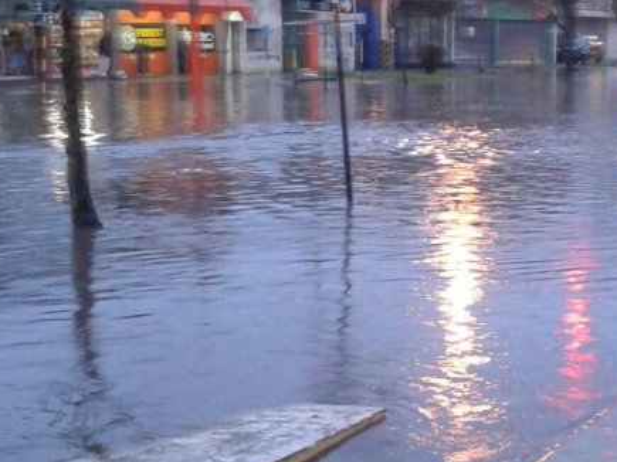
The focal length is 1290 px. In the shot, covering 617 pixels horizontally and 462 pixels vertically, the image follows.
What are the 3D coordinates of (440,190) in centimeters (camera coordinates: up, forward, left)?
(55, 1743, -179)

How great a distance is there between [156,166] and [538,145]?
789 centimetres

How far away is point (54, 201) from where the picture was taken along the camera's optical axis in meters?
16.8

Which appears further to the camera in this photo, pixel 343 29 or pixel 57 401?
pixel 343 29

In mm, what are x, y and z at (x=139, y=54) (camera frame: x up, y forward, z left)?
(7592, 56247, 7220)

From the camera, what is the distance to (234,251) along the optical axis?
12.6 meters

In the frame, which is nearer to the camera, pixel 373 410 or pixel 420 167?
pixel 373 410

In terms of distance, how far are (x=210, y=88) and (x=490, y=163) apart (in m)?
27.9

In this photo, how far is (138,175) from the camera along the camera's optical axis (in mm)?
19558

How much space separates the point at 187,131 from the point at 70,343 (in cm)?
1919

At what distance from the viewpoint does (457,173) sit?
64.4 ft

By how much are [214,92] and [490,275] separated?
3448cm

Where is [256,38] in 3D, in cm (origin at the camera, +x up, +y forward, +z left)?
(924, 6243, 250)

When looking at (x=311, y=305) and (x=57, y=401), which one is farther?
(x=311, y=305)

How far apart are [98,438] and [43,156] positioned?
1671 centimetres

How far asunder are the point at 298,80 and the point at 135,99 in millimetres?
13122

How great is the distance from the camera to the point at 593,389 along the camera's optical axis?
294 inches

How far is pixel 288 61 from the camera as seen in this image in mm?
65652

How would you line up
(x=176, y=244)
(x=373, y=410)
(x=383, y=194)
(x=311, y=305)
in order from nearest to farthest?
(x=373, y=410) → (x=311, y=305) → (x=176, y=244) → (x=383, y=194)

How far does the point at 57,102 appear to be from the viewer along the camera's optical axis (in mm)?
39869

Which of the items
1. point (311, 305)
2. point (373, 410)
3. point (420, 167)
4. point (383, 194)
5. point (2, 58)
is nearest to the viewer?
point (373, 410)

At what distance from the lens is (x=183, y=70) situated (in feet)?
193

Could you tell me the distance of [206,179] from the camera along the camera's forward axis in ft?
62.2
